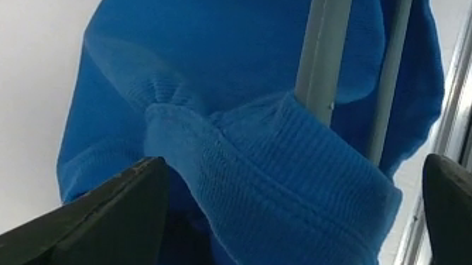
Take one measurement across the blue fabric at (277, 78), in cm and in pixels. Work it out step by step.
Real size ~ 18.2 cm
Endpoints: (89, 25), (433, 122)
Size in the image = sqrt((433 - 89)**2 + (122 - 25)**2) = 357 px
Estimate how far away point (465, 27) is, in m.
0.35
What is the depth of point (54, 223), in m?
0.10
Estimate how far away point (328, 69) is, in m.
0.13
